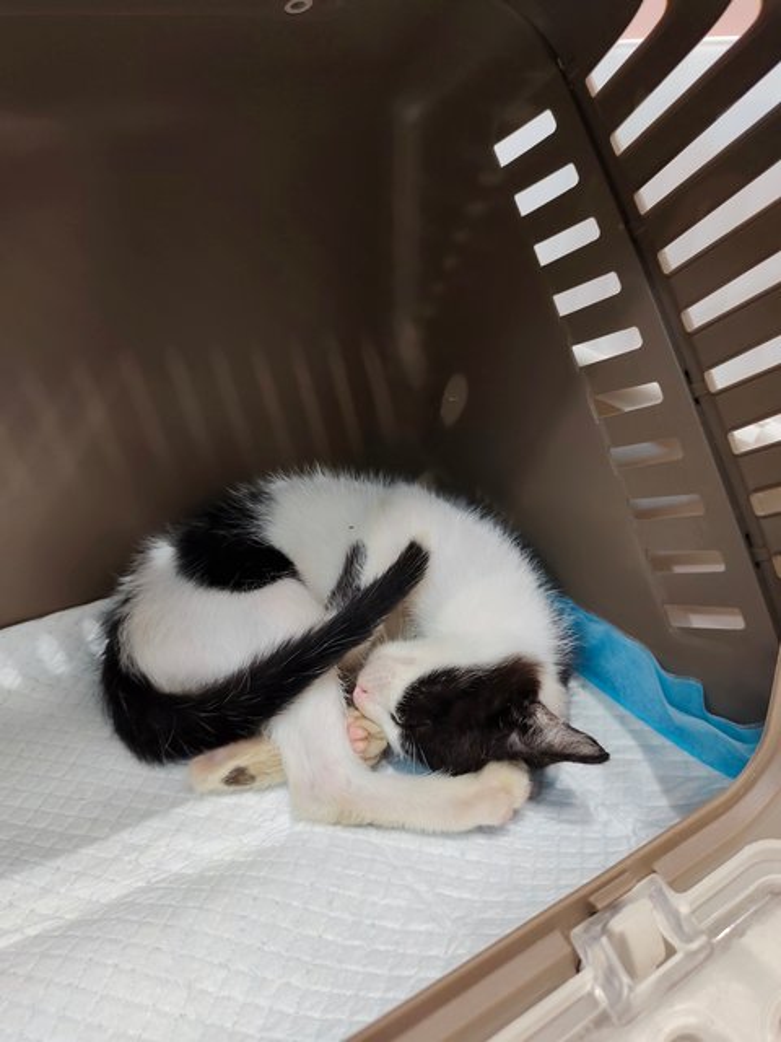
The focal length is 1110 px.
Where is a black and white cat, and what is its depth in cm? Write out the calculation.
Pixel: (283, 647)
Opposite edges: (117, 598), (606, 754)
Size in the image = √((606 - 117)² + (754 - 598)²) = 513 px
Physical size ≈ 25.0 cm
Distance = focal length · physical size / size in the image = 1110 · 25.0 / 513 = 54.1 cm
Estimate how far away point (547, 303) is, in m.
0.562
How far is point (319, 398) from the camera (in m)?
0.665
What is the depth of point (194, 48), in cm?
52.9
